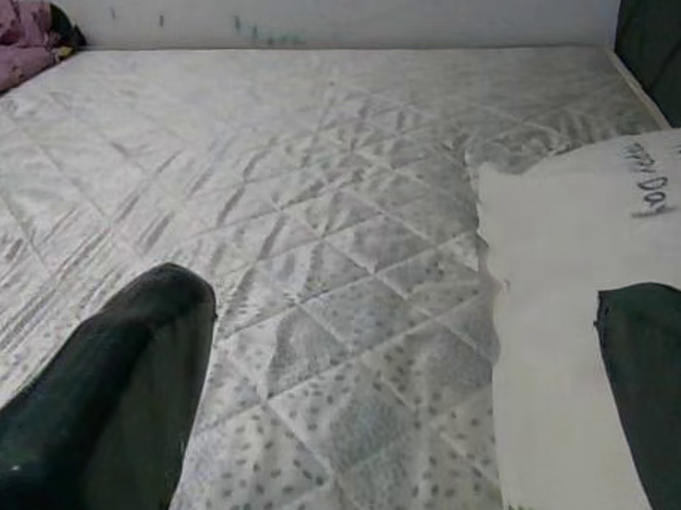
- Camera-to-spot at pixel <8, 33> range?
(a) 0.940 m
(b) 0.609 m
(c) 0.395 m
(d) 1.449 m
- d
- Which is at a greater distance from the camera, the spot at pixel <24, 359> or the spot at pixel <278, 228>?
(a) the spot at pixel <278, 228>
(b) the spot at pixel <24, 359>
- a
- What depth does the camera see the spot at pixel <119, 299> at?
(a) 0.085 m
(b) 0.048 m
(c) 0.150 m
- a
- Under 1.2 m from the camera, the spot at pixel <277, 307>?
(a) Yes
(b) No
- a
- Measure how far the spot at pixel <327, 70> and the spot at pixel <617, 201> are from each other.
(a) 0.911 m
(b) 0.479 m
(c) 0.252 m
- a
